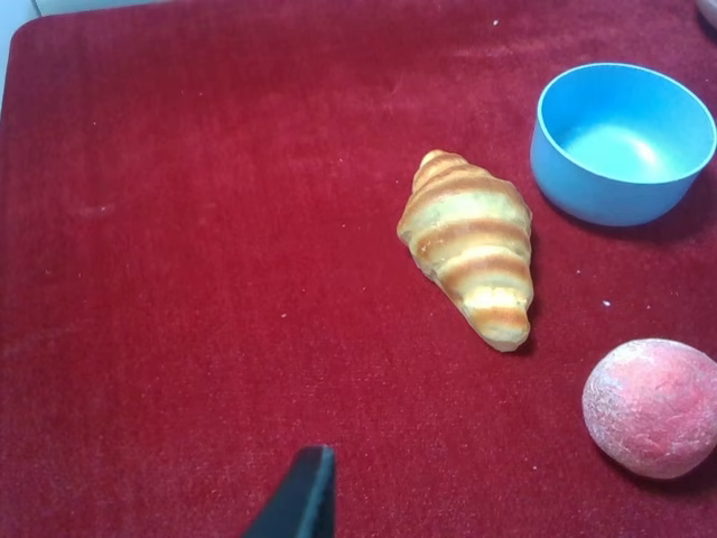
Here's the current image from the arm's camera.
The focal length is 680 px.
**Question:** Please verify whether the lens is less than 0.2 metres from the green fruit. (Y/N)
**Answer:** No green fruit in view.

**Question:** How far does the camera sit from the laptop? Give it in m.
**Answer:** Not found.

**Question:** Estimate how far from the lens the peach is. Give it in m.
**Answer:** About 0.308 metres.

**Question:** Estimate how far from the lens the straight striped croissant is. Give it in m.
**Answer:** About 0.384 metres.

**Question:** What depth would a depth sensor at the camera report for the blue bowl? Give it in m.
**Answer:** About 0.489 metres.

